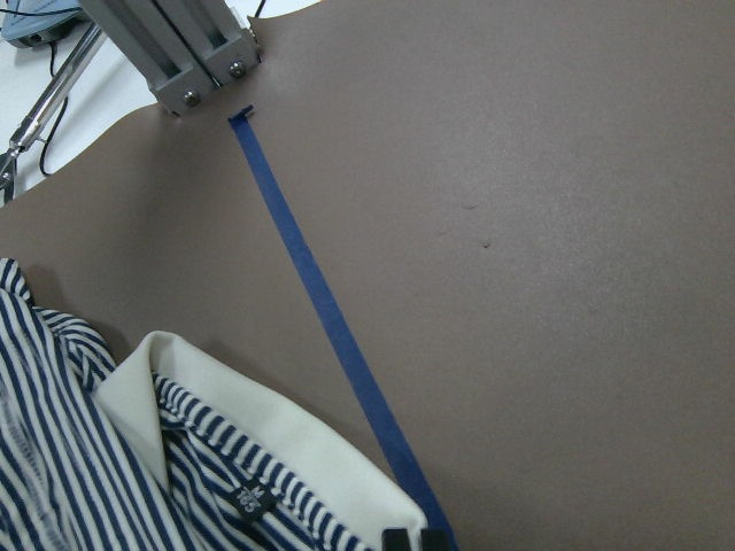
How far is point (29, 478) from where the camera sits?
0.226m

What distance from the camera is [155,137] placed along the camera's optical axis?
0.334 meters

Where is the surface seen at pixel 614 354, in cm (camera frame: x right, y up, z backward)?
(8.9, -2.9, -19.2)

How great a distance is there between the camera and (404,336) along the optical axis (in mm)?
221

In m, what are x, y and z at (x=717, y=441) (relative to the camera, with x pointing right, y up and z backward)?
(0.112, -0.054, -0.170)

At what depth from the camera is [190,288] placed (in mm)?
271

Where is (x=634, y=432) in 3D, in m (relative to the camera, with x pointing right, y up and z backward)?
(0.089, -0.053, -0.178)

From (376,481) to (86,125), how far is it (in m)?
0.538

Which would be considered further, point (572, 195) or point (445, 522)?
point (572, 195)

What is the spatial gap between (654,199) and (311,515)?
17.9 cm

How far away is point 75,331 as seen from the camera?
0.893 feet

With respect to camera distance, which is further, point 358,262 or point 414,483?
point 358,262

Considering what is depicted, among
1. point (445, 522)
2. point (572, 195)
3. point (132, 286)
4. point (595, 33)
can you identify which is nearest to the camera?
point (445, 522)

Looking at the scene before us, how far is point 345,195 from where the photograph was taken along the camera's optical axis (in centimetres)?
26.6

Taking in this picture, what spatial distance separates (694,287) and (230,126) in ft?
0.833

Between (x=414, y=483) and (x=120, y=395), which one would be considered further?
(x=120, y=395)

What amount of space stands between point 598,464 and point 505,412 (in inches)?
1.35

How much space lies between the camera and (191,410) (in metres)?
0.218

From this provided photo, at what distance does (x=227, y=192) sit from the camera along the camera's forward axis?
29.3cm

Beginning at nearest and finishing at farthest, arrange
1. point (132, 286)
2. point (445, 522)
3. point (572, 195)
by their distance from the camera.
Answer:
point (445, 522) → point (572, 195) → point (132, 286)

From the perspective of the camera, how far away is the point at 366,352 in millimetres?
223

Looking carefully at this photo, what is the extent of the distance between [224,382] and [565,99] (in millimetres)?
200

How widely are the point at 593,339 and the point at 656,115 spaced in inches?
4.21
